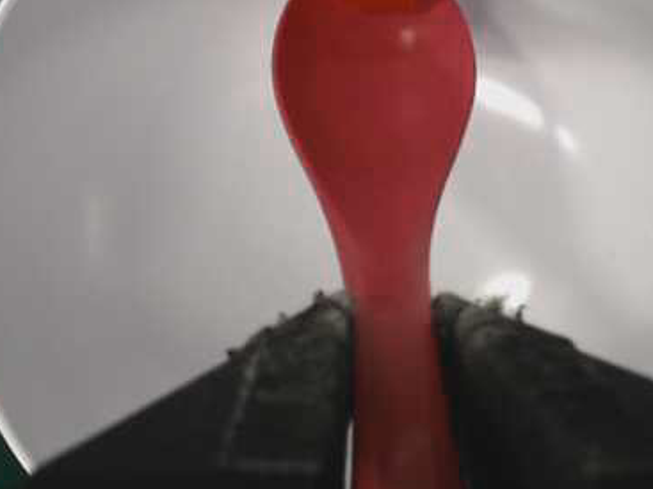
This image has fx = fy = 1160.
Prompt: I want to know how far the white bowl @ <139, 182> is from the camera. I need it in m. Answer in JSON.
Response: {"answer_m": 0.251}

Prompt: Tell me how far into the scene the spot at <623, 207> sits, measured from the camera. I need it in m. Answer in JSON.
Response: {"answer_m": 0.244}

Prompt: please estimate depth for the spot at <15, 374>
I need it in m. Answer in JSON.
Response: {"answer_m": 0.220}

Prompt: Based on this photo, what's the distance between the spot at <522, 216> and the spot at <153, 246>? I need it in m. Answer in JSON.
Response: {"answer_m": 0.082}

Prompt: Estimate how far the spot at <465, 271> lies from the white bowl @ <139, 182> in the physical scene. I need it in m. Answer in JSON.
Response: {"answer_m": 0.076}

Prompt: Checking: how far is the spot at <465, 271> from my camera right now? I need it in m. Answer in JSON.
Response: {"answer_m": 0.263}

